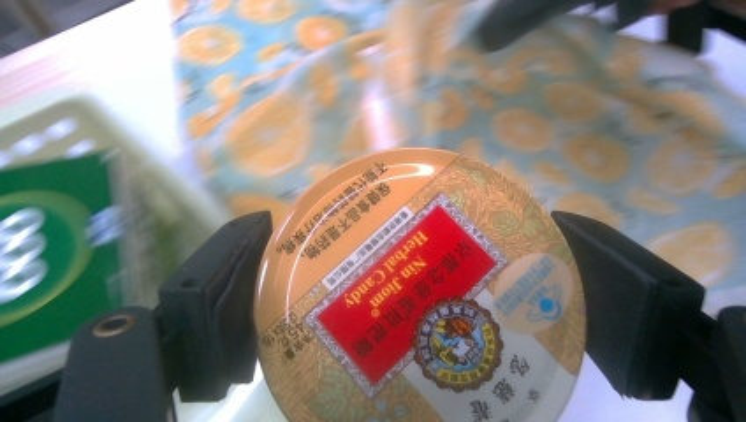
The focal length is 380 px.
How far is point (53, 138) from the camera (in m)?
0.190
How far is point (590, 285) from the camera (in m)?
0.081
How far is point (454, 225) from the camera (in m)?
0.074
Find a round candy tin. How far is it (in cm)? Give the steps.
Location: (421, 306)
Edges: (259, 285), (581, 285)
Size in pixels = 581 - 259 = 322 px
Real size ~ 6.2 cm
Distance = focal length * real size / size in pixels = 380 * 6.2 / 322 = 7.3 cm
